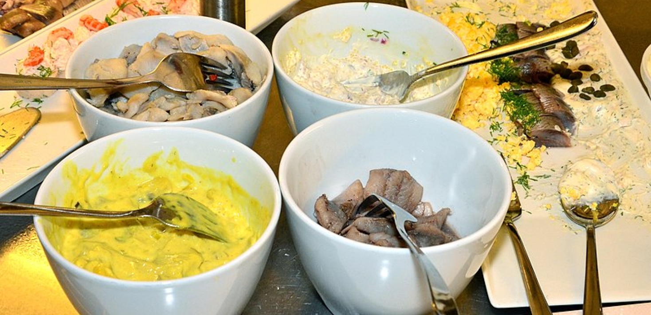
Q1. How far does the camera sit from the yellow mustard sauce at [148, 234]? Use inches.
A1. 26.8

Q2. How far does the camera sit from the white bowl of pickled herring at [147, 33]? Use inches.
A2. 32.5

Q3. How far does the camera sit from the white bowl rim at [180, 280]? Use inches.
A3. 23.2

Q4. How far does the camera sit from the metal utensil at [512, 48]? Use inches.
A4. 30.3

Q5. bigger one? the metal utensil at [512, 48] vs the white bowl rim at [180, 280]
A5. metal utensil

